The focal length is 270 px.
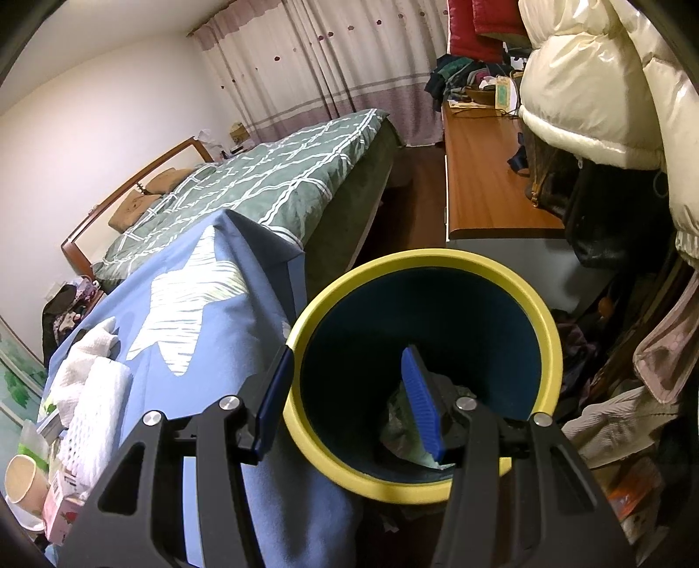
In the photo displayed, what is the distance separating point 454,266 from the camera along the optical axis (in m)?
0.252

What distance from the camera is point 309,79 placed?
2.197 metres

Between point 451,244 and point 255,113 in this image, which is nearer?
point 451,244

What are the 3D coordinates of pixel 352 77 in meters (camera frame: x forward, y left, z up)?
(2.091, -0.056, 2.083)

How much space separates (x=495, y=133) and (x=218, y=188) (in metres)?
1.512

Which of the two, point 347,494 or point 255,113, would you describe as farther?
point 255,113

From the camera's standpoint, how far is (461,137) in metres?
0.845

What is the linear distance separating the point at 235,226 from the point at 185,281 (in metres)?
0.119

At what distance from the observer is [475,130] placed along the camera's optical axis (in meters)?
0.868

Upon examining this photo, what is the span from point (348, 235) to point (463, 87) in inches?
52.59

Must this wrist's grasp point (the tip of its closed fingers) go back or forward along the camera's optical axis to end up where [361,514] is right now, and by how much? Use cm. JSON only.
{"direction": "forward", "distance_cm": 2.9}

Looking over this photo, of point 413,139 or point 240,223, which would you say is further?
point 413,139

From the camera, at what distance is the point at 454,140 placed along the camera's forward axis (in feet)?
2.716

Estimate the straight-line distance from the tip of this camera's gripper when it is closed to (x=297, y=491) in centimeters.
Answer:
9.8

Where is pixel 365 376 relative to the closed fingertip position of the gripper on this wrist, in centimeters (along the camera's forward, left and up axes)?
(18.6, -2.2, -7.4)

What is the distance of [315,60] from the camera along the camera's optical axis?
6.627 ft

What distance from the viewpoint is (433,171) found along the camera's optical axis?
201.4cm

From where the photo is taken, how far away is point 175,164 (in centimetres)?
218.9

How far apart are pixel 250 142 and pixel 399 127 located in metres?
1.835

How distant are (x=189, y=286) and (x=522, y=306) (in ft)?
1.168

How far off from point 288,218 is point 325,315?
54.5 cm

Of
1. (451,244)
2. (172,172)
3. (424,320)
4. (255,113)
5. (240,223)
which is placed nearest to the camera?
(424,320)

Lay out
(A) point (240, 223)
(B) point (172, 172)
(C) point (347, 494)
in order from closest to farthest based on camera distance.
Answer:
1. (C) point (347, 494)
2. (A) point (240, 223)
3. (B) point (172, 172)

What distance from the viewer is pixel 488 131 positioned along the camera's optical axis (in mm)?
831

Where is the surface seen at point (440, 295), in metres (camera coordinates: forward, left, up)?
(0.276, -0.100, -0.010)

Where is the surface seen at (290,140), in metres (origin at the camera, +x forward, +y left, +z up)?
(1.724, 0.409, 1.063)

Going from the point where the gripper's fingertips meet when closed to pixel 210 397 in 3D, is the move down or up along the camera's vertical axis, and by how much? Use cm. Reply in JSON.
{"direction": "down", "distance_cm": 4.5}
